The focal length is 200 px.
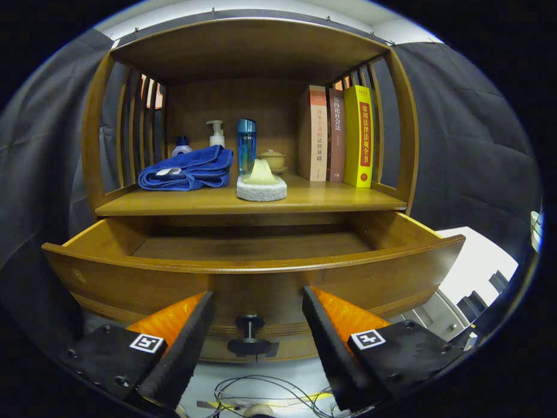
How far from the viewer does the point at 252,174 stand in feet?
0.97

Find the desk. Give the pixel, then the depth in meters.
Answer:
(334, 199), 0.319 meters

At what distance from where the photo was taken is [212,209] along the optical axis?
268 mm

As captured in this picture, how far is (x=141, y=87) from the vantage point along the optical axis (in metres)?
0.32

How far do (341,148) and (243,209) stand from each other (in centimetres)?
33.2

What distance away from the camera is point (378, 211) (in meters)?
0.38

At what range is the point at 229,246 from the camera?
15.57 inches

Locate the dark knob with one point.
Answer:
(249,337)

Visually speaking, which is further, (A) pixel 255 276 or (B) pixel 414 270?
(B) pixel 414 270

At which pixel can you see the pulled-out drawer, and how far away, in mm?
[249, 280], 128 mm

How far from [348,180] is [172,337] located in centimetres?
48.6

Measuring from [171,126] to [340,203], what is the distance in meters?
0.59

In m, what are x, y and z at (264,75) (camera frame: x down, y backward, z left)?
(-0.511, -0.507, 0.027)

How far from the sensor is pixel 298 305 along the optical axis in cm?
14.1

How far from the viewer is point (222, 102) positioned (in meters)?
0.53

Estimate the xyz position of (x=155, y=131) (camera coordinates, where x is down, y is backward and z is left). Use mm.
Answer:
(-279, -464, 361)

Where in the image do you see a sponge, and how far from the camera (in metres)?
(264, 190), 0.284 metres

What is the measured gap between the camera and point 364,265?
14.0 cm

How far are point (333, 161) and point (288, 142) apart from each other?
0.679 ft

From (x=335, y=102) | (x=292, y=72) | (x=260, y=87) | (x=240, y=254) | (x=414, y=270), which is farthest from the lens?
(x=260, y=87)

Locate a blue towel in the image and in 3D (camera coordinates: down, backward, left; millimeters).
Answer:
(187, 169), at (-96, -365, 183)

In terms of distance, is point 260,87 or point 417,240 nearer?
point 417,240
